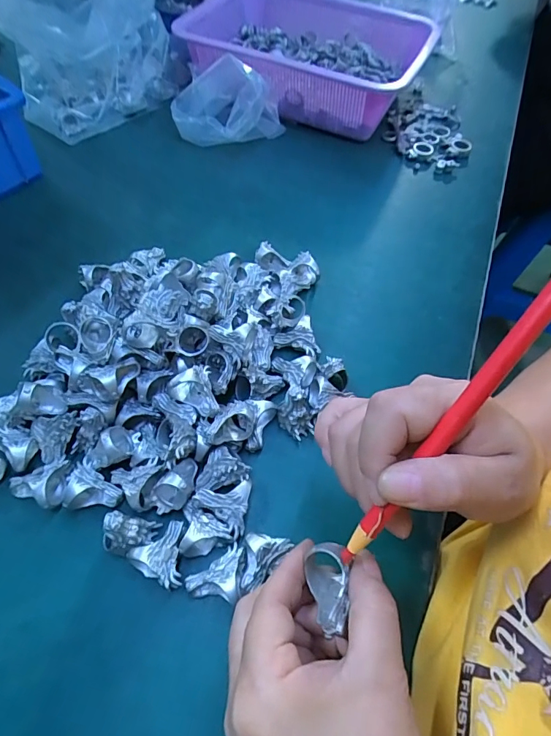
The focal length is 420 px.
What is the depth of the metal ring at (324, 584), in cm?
20.3
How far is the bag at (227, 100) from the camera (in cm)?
48.9
